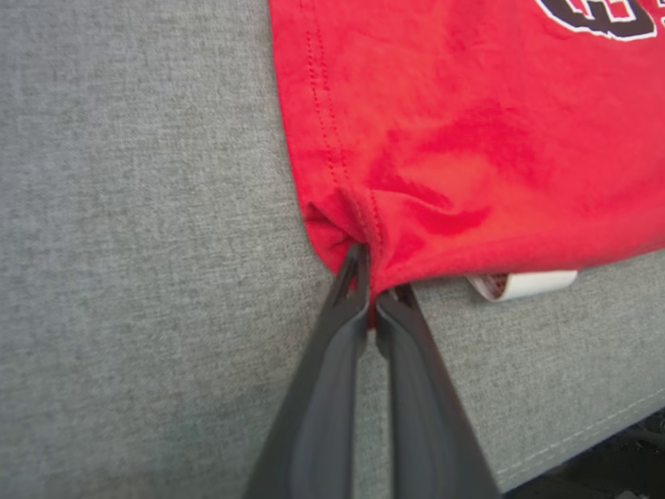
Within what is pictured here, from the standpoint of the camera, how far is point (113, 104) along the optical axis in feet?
0.336

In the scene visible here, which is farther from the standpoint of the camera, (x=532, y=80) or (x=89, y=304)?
(x=532, y=80)

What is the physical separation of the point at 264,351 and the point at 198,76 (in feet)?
0.284

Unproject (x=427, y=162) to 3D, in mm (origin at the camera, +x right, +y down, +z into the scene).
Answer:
(33, -30, 118)

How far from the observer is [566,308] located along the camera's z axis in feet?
0.402

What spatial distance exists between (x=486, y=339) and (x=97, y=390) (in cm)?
11.3

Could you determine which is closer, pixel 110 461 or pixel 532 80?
pixel 110 461

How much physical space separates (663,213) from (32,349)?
21.9cm

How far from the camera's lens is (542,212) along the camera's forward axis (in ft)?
0.404

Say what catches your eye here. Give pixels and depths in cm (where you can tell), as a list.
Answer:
- white label (528, 284)
- garment (507, 159): 12.6 cm

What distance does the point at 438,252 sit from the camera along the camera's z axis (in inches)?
4.21

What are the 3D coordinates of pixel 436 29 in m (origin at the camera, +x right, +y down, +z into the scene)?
(0.040, -0.085, 0.128)

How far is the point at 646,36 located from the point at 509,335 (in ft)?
0.560

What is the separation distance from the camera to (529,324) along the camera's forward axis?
0.118 metres

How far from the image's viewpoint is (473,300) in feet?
0.378

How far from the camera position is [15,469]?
0.083 metres

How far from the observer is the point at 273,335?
9.8 centimetres

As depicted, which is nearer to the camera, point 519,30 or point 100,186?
point 100,186
